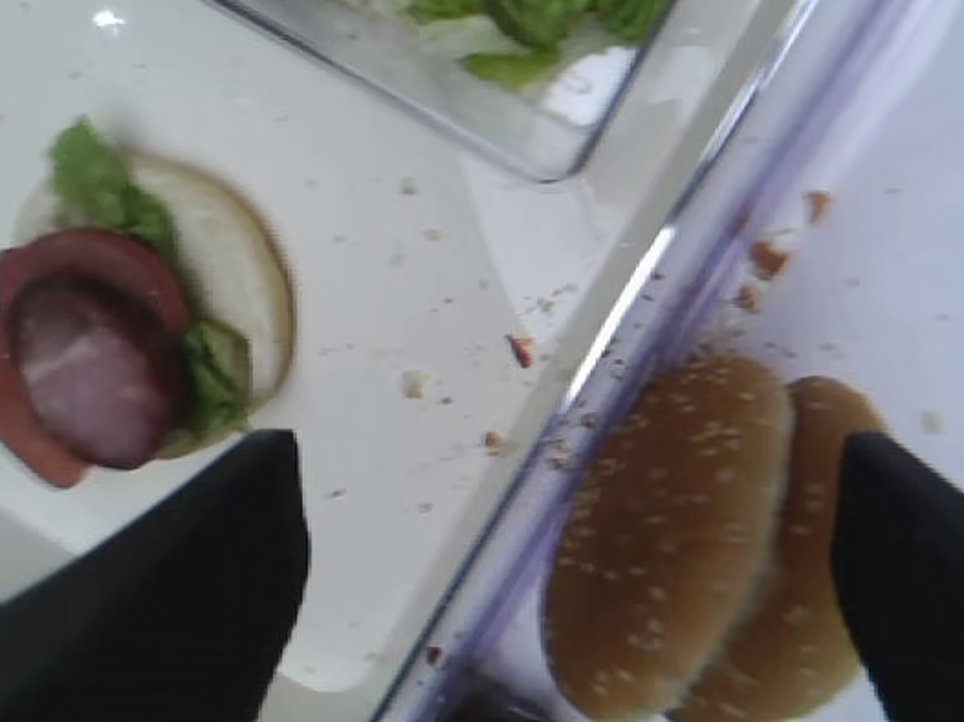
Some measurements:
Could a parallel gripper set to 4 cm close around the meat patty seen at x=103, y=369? no
